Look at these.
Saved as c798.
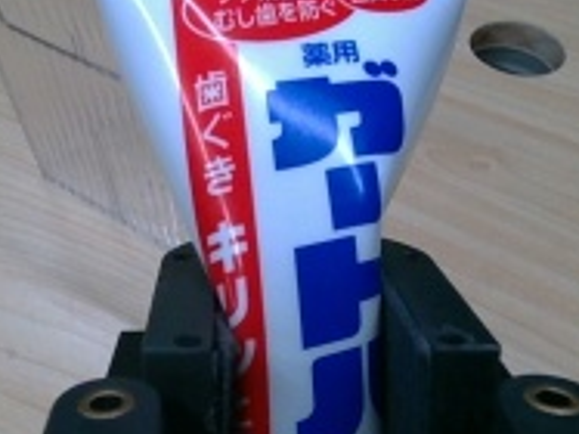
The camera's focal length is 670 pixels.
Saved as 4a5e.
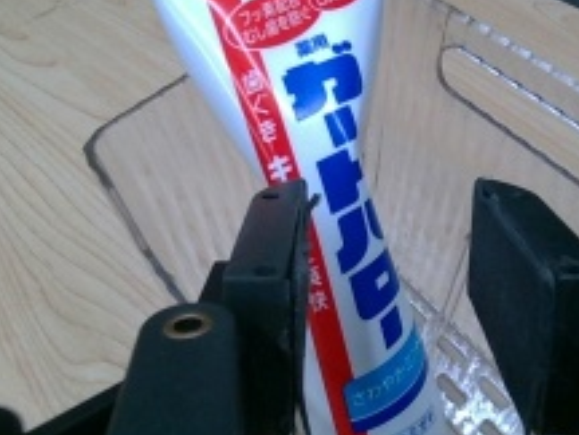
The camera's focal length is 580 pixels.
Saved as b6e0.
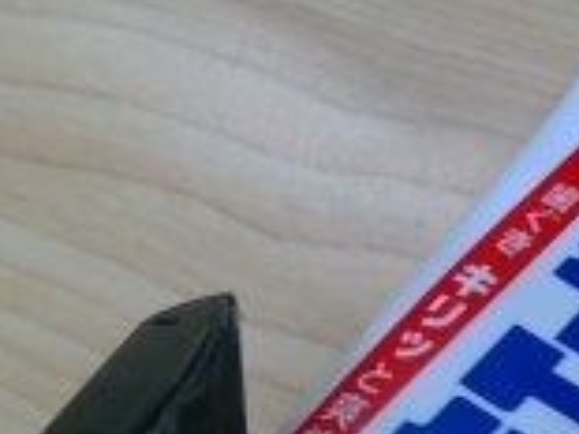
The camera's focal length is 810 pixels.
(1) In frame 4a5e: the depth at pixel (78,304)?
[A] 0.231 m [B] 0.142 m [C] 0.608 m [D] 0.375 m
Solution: A
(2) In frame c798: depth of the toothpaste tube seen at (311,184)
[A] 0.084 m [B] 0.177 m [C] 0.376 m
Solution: A
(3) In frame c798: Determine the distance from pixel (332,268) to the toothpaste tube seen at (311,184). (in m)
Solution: 0.011 m
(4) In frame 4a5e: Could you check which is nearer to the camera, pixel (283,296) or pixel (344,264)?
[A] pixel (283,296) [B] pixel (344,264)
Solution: A
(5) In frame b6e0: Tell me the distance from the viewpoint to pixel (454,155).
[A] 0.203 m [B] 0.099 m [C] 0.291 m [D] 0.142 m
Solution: D
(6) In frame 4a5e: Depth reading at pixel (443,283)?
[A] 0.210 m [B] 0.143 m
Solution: A
